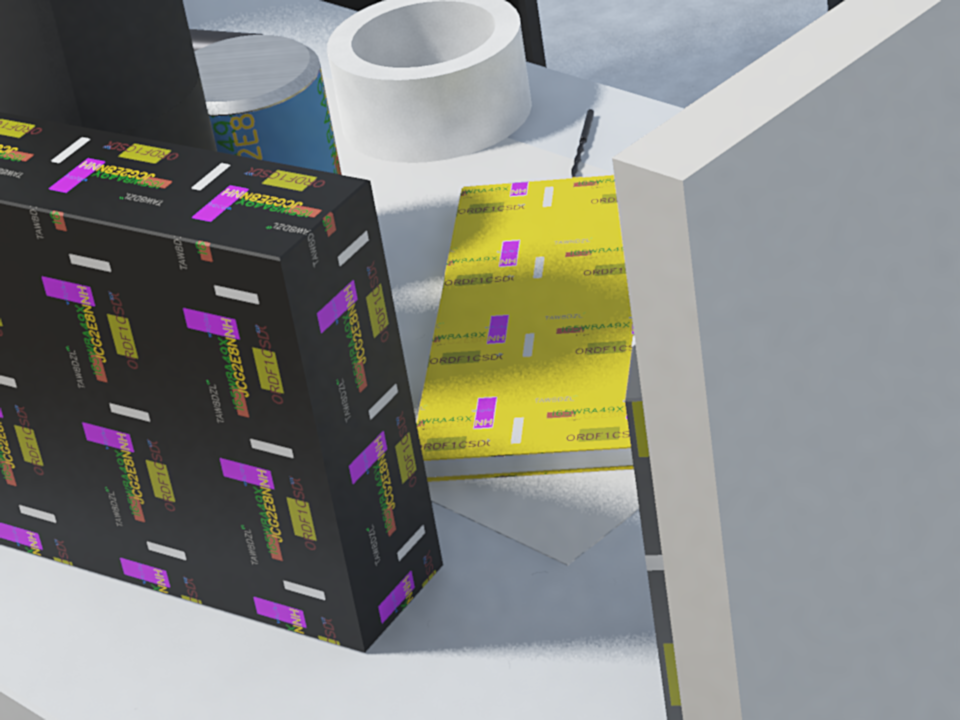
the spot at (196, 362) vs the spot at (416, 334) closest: The spot at (196, 362).
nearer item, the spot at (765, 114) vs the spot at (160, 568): The spot at (765, 114).
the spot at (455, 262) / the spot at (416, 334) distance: 1.8 inches.
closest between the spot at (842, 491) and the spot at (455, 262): The spot at (842, 491).
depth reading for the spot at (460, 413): 42.0 inches.
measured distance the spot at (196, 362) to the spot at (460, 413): 7.0 inches.
